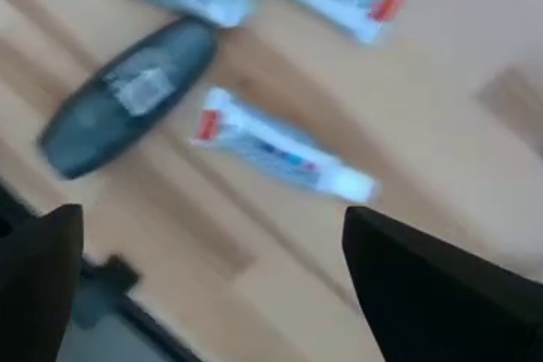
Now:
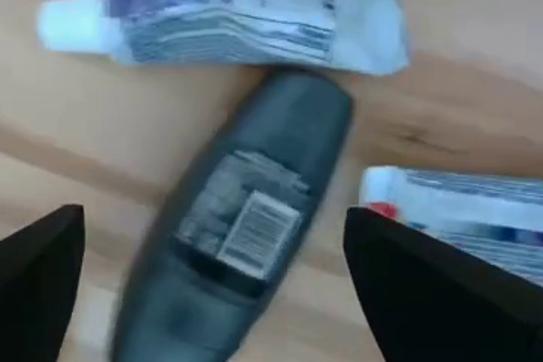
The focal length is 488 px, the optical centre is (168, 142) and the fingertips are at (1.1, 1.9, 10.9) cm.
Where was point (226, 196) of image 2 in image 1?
[135, 66]
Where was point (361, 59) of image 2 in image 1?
[220, 17]
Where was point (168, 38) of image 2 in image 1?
out of view
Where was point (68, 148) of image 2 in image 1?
[59, 21]
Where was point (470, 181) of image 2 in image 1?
[261, 114]
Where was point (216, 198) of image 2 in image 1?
[130, 65]
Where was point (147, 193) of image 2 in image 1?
[91, 65]
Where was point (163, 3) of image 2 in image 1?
out of view
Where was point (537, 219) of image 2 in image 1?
[285, 143]
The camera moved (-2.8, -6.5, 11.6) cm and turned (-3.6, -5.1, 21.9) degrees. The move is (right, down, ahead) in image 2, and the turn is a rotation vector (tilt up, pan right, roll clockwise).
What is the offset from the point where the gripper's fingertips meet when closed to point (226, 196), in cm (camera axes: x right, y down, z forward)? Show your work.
In image 1: (135, 66)
Lens distortion: small
Without the rotation = (135, 66) rotated by (3.6, 5.1, -21.9) degrees = (145, 45)
Shift in y = 45 - 196 = -151 px
Pixels from centre = 45 - 142 = -97 px
Depth = (focal length * move down - pixels from centre * move ahead) / shift = (488 * (-6.5) - (-97) * 11.6) / (-151) = (-3172 - (-1125.2)) / (-151) = -2046.8 / (-151) = 13.6 cm
Right of the camera = (x - centre x) * depth / focal length = (226 - 168) * 13.6 / 488 = 1.6 cm
Down from the camera = (y - centre y) * depth / focal length = (196 - 142) * 13.6 / 488 = 1.5 cm
From the fingertips = (right, down, depth) - fingertips = (1.6, 1.5, 13.6) - (1.1, 1.9, 10.9) = (0.5, -0.4, 2.7) cm
Between the fingers? no
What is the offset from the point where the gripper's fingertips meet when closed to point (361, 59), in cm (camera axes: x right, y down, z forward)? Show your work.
In image 1: (220, 17)
Lens distortion: small
Without the rotation = (220, 17) rotated by (3.6, 5.1, -21.9) degrees = (207, -36)
Shift in x = 207 - 361 = -154 px
Pixels from centre = 207 - 168 = 39 px
Depth = (focal length * move right - pixels from centre * move ahead) / shift = (488 * (-2.8) - 39 * 11.6) / (-154) = (-1366.4 - 452.4) / (-154) = -1818.8 / (-154) = 11.8 cm
Right of the camera = (x - centre x) * depth / focal length = (361 - 168) * 11.8 / 488 = 4.7 cm
Down from the camera = (y - centre y) * depth / focal length = (59 - 142) * 11.8 / 488 = -2.0 cm
From the fingertips = (right, down, depth) - fingertips = (4.7, -2.0, 11.8) - (1.1, 1.9, 10.9) = (3.6, -3.9, 0.9) cm
Between the fingers? no
